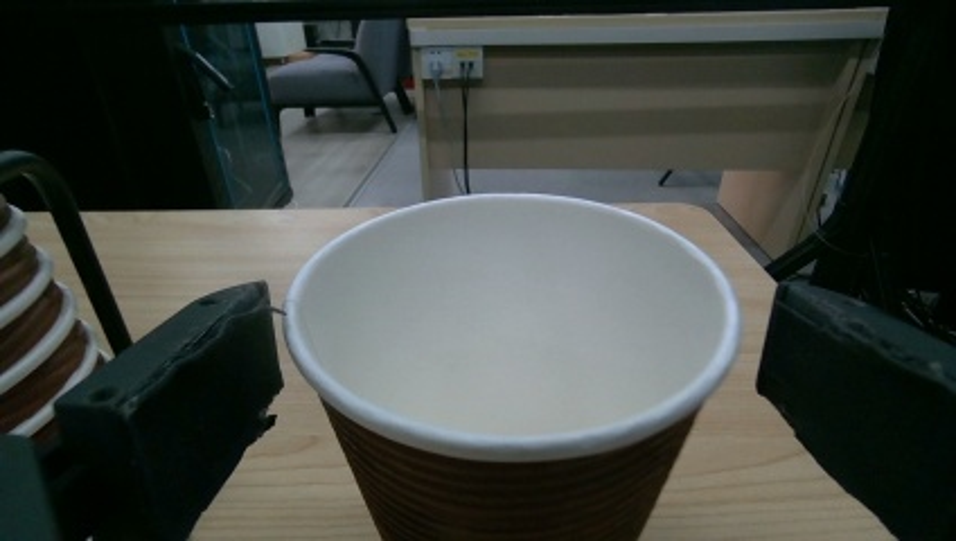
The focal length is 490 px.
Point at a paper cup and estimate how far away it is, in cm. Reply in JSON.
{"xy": [508, 339], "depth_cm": 14.4}
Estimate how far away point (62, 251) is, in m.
0.361
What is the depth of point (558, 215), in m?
0.134
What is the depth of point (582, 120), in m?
1.416
